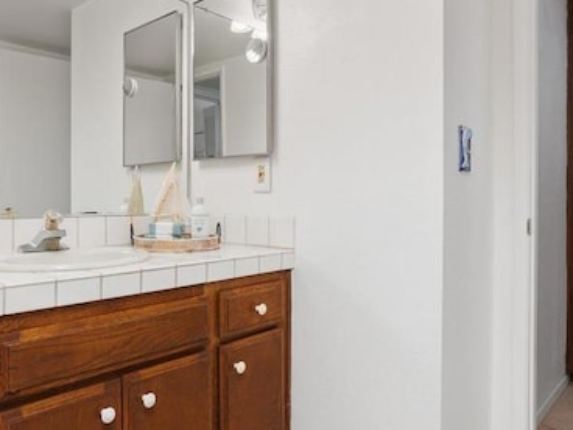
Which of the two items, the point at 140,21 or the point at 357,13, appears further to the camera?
the point at 140,21

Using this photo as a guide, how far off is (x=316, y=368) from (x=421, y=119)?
88 centimetres

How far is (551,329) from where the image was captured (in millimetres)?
2663

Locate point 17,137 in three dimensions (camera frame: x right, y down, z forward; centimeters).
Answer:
(-89, -26, 154)

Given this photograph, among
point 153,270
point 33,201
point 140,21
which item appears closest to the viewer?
point 153,270

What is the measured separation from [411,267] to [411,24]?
27.9 inches

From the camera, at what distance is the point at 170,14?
200 cm

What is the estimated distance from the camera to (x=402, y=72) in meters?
1.50

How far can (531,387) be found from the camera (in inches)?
70.6

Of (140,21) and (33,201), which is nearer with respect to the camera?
(33,201)

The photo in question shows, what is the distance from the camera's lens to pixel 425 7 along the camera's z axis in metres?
1.45

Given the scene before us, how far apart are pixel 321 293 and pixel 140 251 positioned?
25.0 inches

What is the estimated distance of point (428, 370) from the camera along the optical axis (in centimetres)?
148

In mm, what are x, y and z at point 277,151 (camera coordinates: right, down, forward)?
(-38, -230, 1799)

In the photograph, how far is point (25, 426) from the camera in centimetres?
99

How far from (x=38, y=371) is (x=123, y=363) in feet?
0.73

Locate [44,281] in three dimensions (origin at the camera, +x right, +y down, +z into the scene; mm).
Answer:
(-519, 142, 1001)

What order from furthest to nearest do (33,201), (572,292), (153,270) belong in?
1. (572,292)
2. (33,201)
3. (153,270)

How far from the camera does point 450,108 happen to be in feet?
4.85

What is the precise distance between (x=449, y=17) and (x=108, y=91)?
1.21 m

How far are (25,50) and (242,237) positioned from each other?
1005mm

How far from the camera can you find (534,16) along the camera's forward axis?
175 cm
